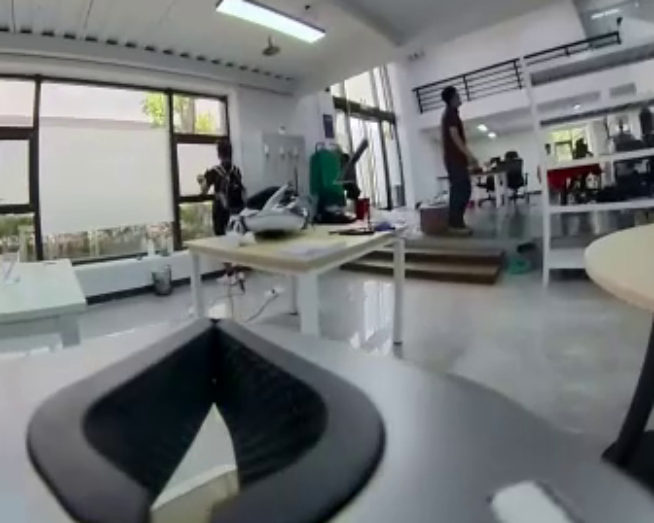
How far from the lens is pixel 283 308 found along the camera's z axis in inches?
104.27

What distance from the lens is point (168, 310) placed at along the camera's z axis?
2518mm

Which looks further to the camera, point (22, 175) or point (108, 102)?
point (108, 102)

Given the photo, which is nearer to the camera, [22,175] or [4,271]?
[4,271]

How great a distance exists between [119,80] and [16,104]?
3.955 feet

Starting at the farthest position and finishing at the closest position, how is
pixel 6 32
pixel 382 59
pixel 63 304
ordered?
pixel 382 59 → pixel 6 32 → pixel 63 304

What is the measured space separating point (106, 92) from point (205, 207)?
76.96 inches

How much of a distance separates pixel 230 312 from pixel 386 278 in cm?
168.7

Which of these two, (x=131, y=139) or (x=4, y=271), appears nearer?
(x=4, y=271)

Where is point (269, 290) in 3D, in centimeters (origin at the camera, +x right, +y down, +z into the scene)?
(-57.9, 31.5, 310.1)

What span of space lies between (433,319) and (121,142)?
11.451ft

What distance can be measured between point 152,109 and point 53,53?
53.77 inches

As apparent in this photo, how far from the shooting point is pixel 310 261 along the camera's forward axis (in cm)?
114.3

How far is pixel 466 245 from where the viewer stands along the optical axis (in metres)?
3.351

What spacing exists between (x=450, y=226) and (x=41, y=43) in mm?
5112

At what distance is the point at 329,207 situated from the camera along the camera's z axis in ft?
15.399

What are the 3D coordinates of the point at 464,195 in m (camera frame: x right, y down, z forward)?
(1.703, -0.723, 3.636)

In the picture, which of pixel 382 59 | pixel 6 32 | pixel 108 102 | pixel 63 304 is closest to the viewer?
pixel 63 304

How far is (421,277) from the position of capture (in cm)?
328.8

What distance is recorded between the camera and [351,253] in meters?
1.368

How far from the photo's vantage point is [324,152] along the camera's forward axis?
4.440 metres

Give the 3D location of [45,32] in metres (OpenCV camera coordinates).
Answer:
(-2.503, -2.044, 1.288)

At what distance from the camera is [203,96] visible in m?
3.244
